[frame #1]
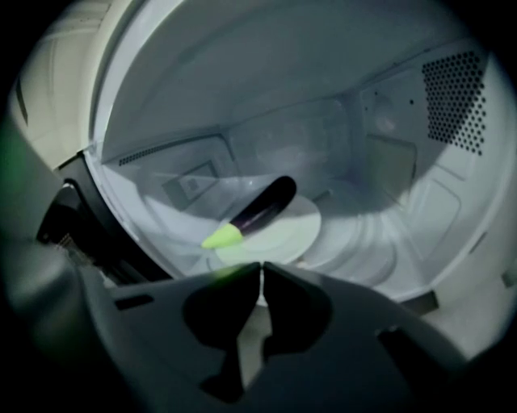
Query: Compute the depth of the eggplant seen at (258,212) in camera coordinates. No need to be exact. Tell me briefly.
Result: Looks like 16 cm.
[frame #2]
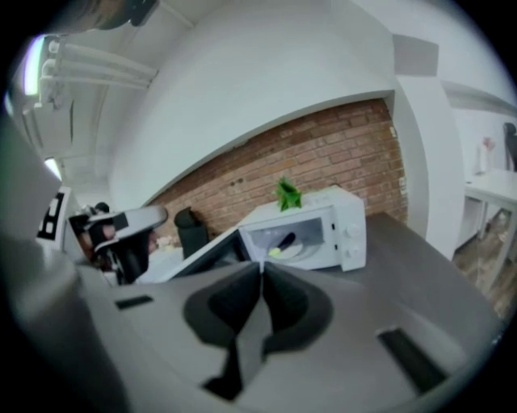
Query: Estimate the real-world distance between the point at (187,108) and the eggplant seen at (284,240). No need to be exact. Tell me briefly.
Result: Roughly 110 cm.
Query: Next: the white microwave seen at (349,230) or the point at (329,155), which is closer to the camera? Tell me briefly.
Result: That would be the white microwave seen at (349,230).
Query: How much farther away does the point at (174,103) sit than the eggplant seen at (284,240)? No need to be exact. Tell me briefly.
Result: Something like 14 cm.
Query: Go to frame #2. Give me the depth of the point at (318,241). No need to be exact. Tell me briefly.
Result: About 51 cm.
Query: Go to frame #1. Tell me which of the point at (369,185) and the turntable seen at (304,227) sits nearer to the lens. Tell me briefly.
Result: The turntable seen at (304,227) is in front.
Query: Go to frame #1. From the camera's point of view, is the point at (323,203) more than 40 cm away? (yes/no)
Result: no
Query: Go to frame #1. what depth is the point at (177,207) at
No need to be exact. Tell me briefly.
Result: 17 cm or so.
